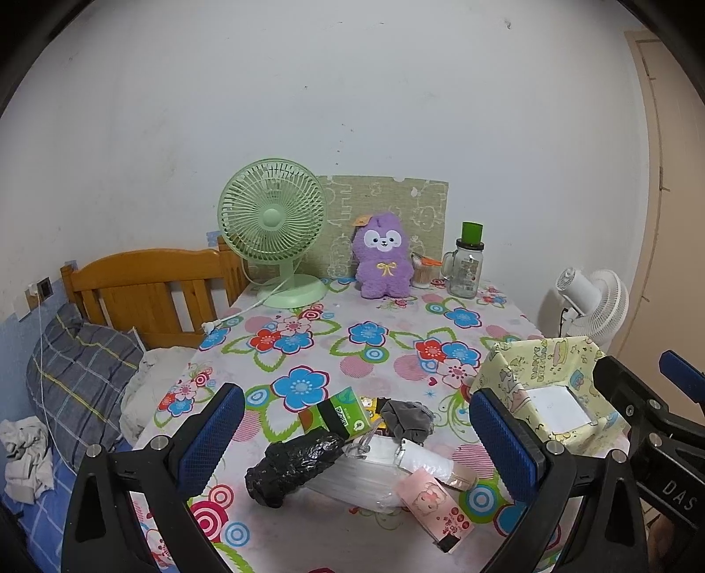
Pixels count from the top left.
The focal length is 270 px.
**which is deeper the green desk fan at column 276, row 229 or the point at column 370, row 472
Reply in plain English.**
Looking at the green desk fan at column 276, row 229 and the point at column 370, row 472, the one further back is the green desk fan.

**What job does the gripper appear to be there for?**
It seems to be tidying the loose packets and bags on the table, perhaps into the bin on the right.

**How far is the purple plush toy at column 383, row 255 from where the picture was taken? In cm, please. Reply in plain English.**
The depth of the purple plush toy at column 383, row 255 is 62.5 centimeters.

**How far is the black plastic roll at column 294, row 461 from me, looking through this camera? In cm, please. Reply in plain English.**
The distance from the camera to the black plastic roll at column 294, row 461 is 22.1 centimeters.

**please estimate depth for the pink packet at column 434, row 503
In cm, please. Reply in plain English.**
From where the picture was taken, the pink packet at column 434, row 503 is about 19.9 centimeters away.

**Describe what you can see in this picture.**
A table with a floral cover stands against a pale wall, with a fan, a stuffed toy and a jar towards the back and a pile of small packets and bags near the front. A fabric-covered bin and a second fan are on the right, and a wooden bed with a pillow is on the left. Black gripper fingers with blue pads reach in from the bottom and right edges.

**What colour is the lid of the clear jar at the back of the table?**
The lid is green.

